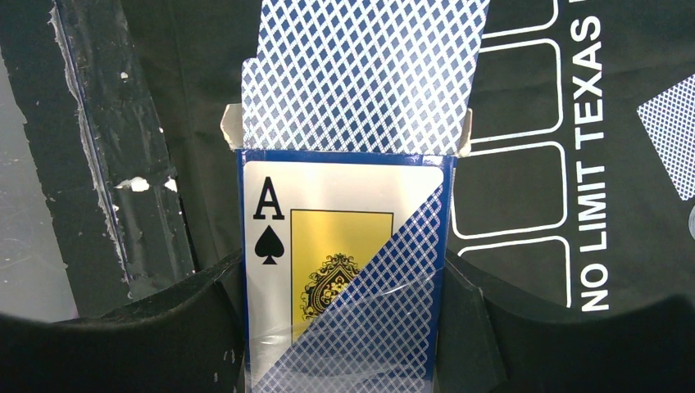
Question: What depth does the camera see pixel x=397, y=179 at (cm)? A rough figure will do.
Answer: 11 cm

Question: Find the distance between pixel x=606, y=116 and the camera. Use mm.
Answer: 277 mm

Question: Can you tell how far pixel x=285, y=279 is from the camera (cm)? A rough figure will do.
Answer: 11 cm

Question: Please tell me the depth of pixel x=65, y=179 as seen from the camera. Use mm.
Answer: 304 mm

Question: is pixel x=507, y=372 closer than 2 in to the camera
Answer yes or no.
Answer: no

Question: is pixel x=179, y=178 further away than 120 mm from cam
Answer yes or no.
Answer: yes

